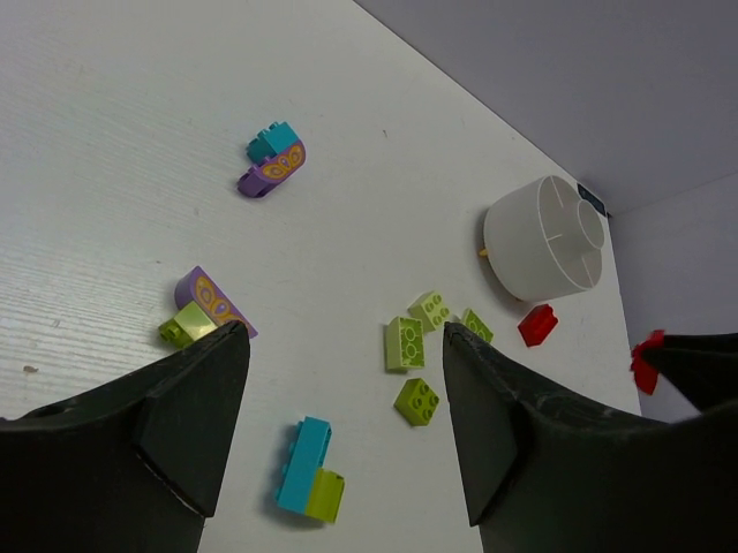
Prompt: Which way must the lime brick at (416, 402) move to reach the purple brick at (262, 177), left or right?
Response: left

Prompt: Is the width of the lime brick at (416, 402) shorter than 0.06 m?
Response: Yes.

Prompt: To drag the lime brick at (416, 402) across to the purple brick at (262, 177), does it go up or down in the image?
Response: up

